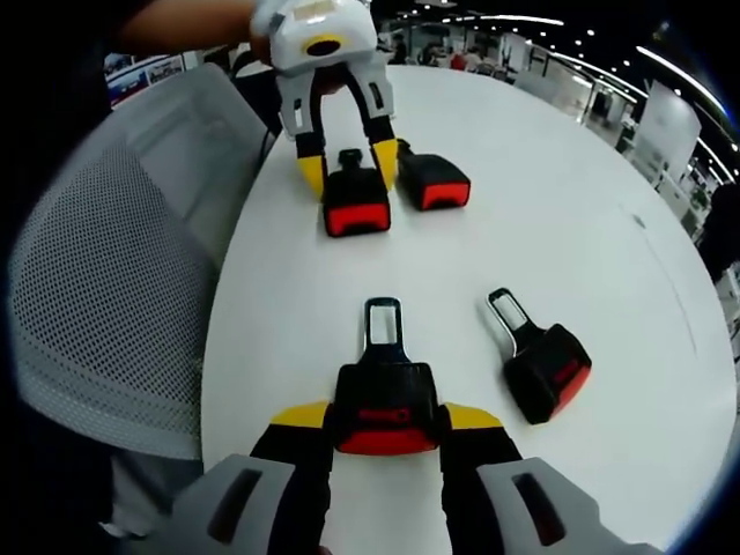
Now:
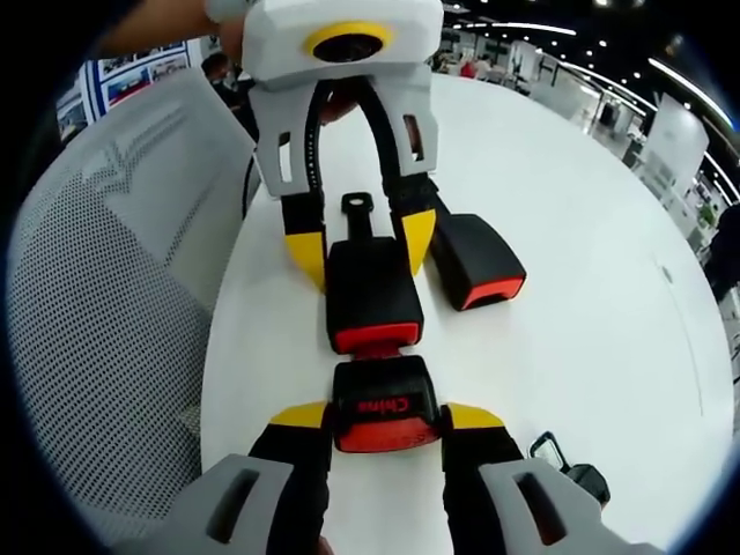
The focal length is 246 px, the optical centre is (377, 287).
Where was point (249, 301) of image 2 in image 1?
[264, 215]
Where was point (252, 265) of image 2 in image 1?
[267, 196]
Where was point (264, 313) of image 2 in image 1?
[275, 221]
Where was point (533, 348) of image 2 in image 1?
[486, 239]
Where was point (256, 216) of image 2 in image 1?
[269, 166]
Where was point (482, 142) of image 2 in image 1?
[457, 118]
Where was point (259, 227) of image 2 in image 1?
[272, 172]
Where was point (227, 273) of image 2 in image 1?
[246, 203]
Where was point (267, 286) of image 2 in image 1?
[278, 205]
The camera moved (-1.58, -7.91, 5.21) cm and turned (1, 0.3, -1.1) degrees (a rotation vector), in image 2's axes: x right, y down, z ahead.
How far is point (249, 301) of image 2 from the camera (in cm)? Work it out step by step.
In image 1: (264, 215)
Lens distortion: too large to triangulate
Depth ≈ 16.5 cm
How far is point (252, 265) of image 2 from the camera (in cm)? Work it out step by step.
In image 1: (267, 196)
Lens distortion: too large to triangulate
Depth ≈ 18.4 cm
